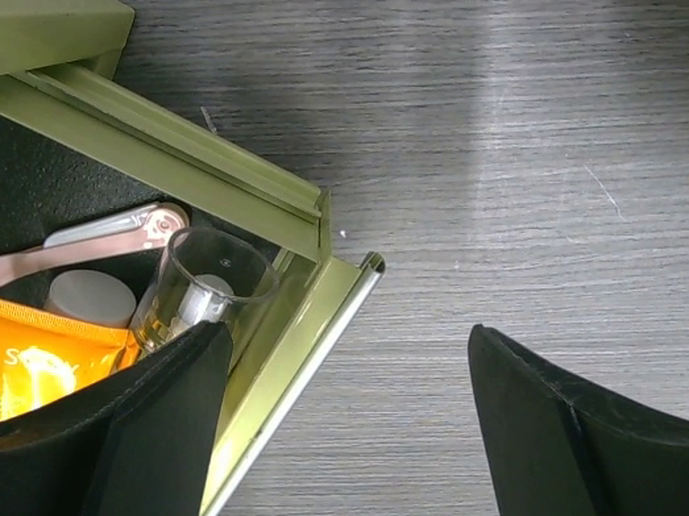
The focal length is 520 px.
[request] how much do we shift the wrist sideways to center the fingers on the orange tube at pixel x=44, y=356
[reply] 10 cm to the left.
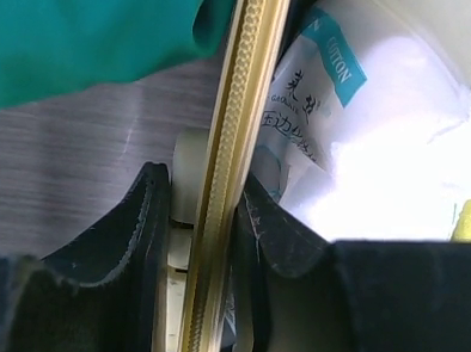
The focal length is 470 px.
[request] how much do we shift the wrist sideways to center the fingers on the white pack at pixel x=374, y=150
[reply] 4 cm to the right.
